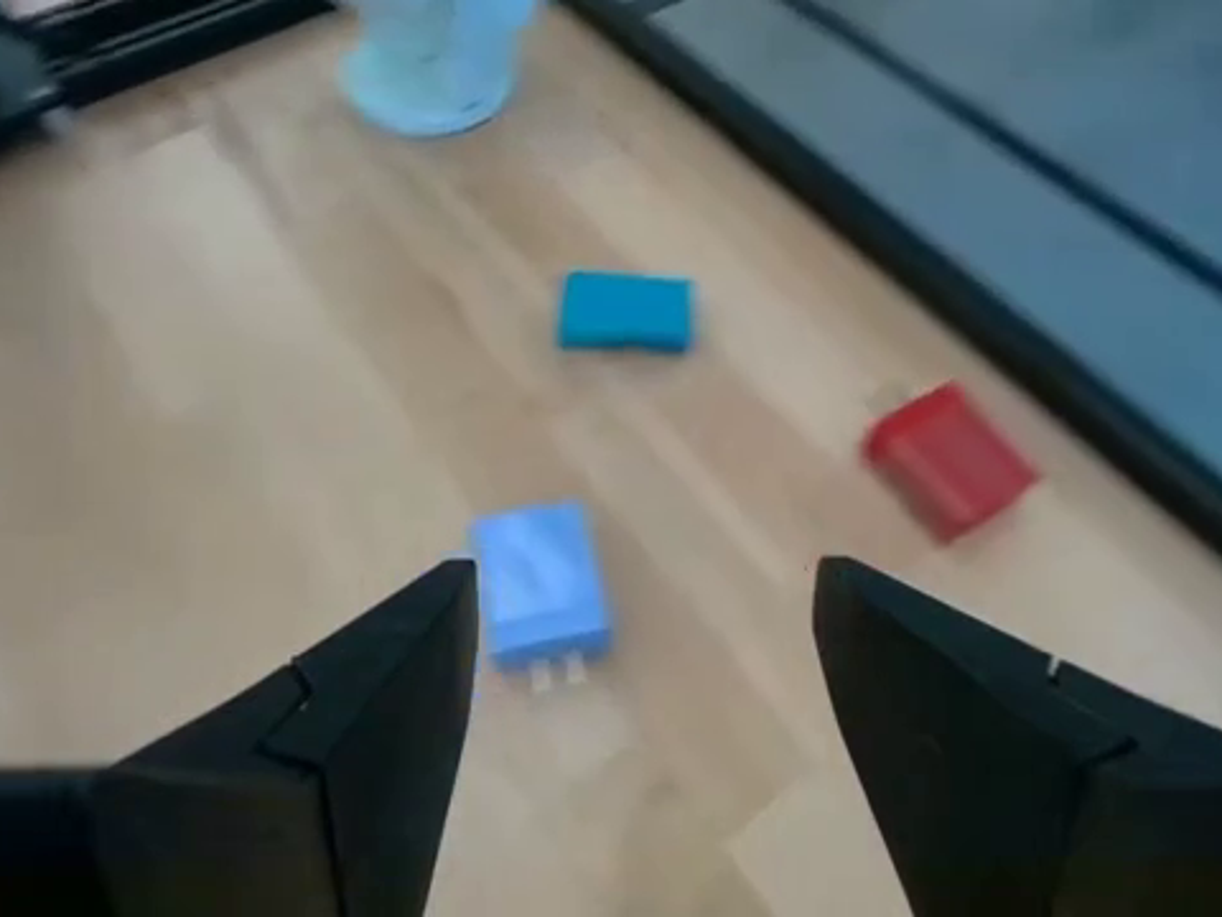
To get to the red block located at (x=943, y=457), what vertical direction in the photo does the light blue rectangular block located at (x=546, y=615) need to move in?
=> up
To get to the light blue rectangular block located at (x=546, y=615), must the red block located at (x=943, y=457) move right or left in the picture?
=> left
width of the red block located at (x=943, y=457) more than 11 cm?
=> No
